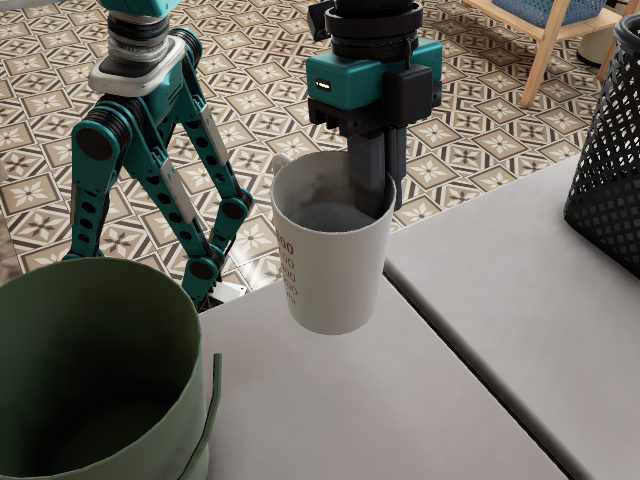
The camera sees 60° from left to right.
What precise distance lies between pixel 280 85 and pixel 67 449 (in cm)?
235.8

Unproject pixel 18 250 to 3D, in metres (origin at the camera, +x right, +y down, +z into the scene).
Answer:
(-0.994, 0.035, 1.843)

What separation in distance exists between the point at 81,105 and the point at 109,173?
1.71 meters

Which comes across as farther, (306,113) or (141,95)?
(306,113)

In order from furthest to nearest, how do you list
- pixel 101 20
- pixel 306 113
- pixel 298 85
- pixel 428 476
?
pixel 101 20, pixel 298 85, pixel 306 113, pixel 428 476

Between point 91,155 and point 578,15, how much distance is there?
242.2 cm

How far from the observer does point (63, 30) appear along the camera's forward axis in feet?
9.79

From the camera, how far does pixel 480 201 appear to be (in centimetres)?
81.0

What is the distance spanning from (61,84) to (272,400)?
98.08 inches

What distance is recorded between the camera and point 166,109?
1.07m

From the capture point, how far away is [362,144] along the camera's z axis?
1.427ft

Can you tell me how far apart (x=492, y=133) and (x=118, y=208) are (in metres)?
1.60

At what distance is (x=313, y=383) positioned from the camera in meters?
0.58

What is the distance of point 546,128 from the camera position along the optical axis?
8.294ft

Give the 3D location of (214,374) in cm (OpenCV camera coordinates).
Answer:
(-7.7, 9.8, 40.6)

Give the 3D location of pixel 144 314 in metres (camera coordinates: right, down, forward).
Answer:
(-0.150, 0.064, 0.479)

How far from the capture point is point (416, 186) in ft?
7.17

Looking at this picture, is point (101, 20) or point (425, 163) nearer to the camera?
point (425, 163)

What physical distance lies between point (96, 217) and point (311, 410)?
72.1 centimetres

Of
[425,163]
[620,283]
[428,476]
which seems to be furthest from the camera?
[425,163]

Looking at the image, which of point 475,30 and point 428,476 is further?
point 475,30

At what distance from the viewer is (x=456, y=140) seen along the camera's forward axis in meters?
2.42

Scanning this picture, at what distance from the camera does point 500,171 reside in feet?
7.48
